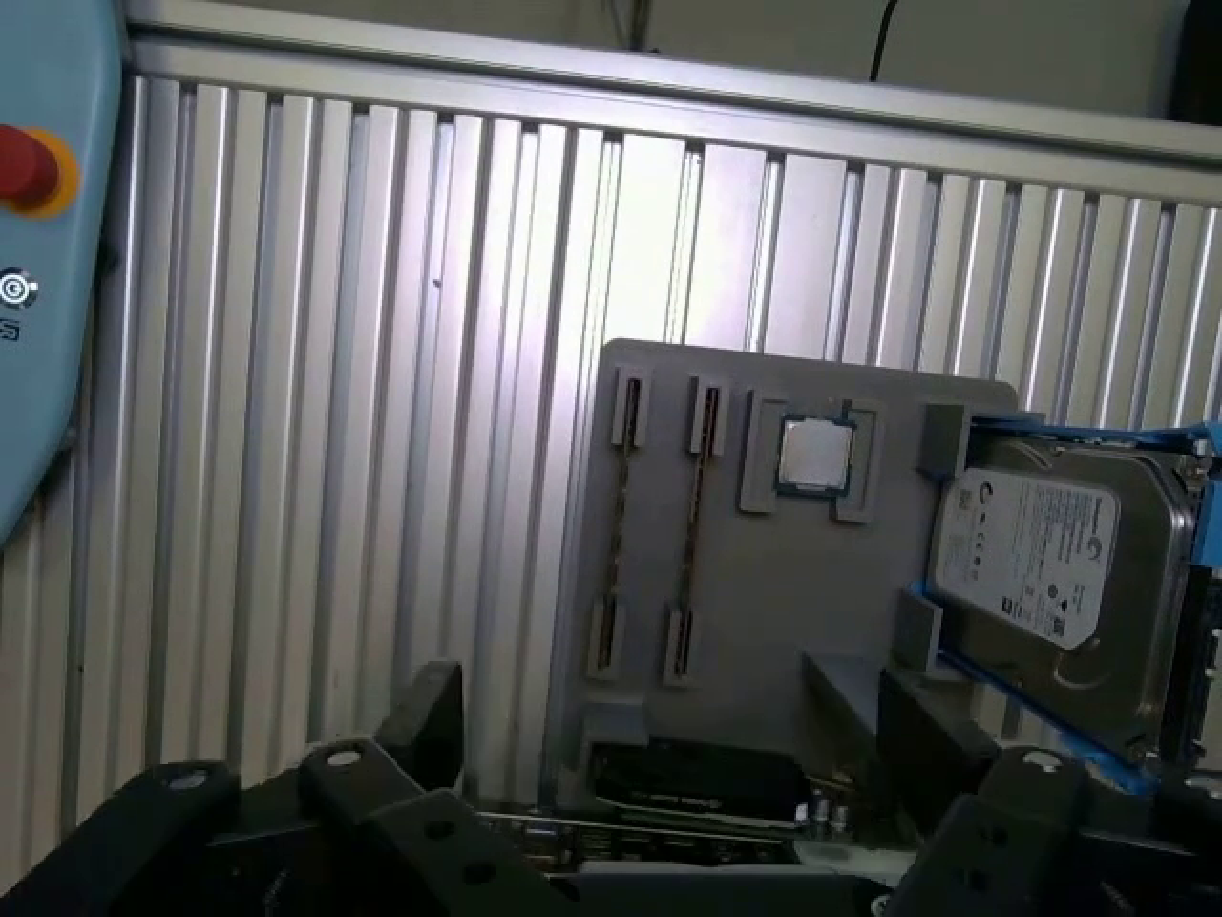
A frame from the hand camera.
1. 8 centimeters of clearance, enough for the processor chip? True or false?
true
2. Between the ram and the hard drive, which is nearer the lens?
It looks like the hard drive is nearer.
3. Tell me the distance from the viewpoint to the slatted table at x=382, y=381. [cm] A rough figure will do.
It's about 36 centimeters away.
